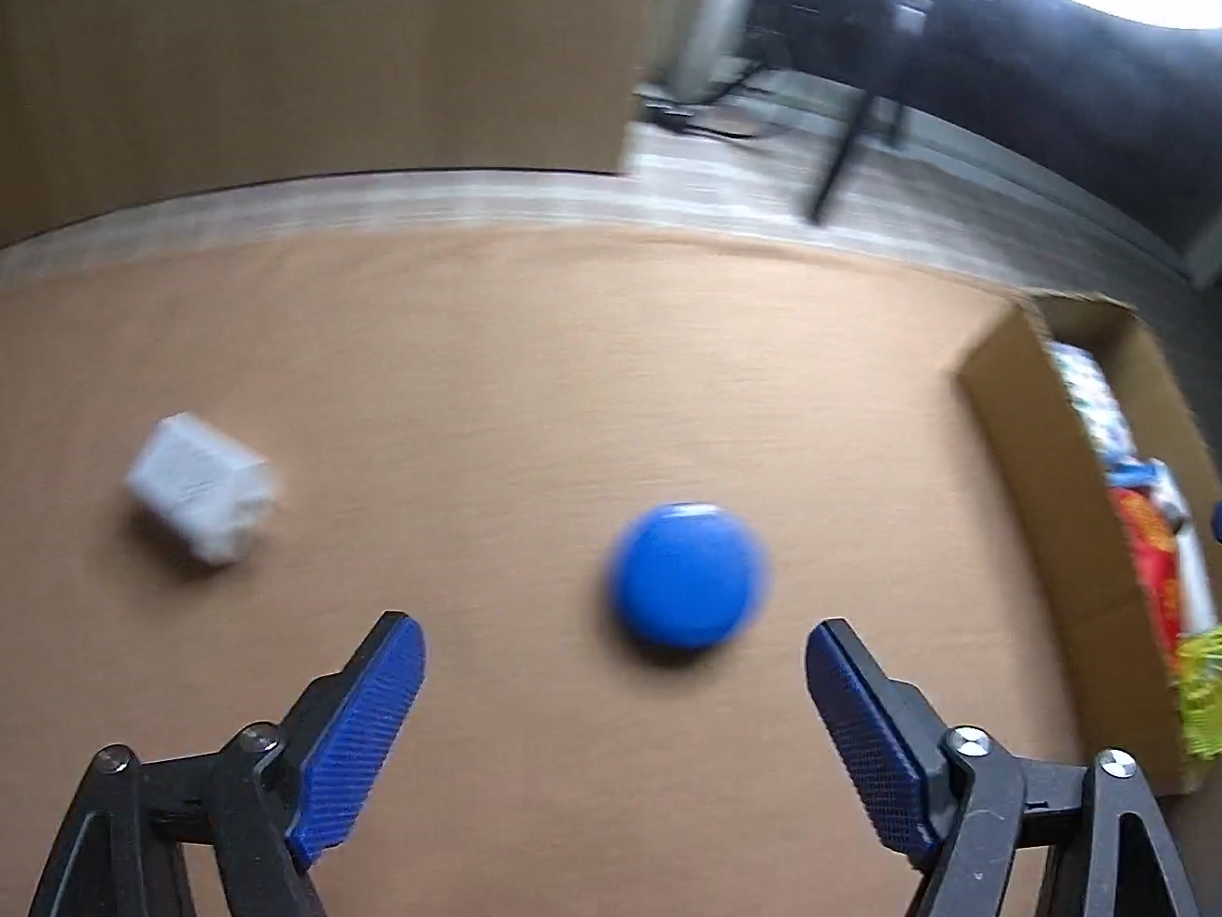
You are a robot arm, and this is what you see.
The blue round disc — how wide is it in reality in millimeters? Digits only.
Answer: 50
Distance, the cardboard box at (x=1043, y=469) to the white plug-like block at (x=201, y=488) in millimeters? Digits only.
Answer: 333
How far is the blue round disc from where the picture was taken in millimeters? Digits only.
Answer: 173
